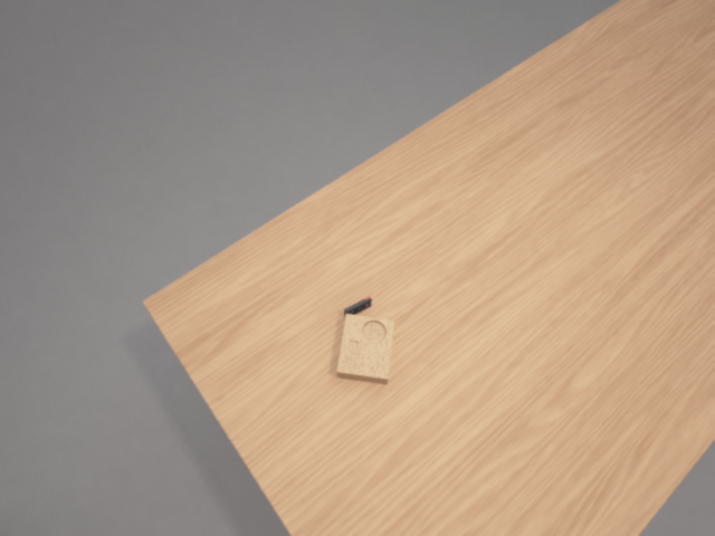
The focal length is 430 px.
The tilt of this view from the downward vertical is 27°.
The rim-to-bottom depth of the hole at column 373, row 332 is 0.009m.
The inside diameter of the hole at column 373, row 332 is 0.043m.
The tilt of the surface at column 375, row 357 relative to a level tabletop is 0°.
